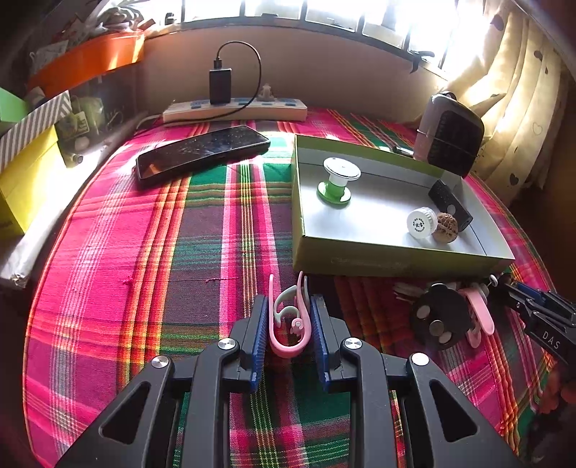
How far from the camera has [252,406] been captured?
0.092m

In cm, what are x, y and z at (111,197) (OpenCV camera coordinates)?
(-18.8, -5.0, 17.7)

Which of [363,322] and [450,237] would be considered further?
[450,237]

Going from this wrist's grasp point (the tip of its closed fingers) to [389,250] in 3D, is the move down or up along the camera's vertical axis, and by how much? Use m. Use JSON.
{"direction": "up", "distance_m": 0.031}

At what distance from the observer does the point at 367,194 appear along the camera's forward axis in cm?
21.6

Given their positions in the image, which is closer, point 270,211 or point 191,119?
point 270,211

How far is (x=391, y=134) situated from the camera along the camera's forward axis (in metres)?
0.397

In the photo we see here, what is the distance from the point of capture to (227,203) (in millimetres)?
186

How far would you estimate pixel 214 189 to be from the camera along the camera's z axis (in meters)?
0.196

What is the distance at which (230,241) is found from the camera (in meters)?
0.160

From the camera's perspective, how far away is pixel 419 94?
427mm

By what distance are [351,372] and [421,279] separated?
0.407 feet

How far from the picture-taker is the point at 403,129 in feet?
1.518

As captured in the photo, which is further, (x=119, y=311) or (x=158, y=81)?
(x=158, y=81)

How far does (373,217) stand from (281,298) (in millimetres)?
119

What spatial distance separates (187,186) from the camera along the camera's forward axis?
19.5 cm

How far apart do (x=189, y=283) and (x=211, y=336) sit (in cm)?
3.9

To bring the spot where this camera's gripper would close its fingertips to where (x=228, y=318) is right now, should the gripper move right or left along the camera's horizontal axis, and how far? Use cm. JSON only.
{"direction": "left", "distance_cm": 3.5}

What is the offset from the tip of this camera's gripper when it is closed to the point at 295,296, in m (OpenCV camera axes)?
(0.005, -0.004, 0.000)

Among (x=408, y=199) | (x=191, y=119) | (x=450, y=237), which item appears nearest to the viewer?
(x=450, y=237)

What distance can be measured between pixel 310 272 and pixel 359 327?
0.160 ft

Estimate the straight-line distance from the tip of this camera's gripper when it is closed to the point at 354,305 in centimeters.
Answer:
4.5

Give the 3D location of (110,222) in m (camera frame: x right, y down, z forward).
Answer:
(-0.164, -0.021, 0.157)

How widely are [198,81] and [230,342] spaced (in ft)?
1.794

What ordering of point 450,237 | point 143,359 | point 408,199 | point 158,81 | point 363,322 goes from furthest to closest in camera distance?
point 158,81
point 408,199
point 450,237
point 363,322
point 143,359

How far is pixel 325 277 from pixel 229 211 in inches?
3.72

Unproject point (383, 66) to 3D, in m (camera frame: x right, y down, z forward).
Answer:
(0.239, -0.445, 0.382)
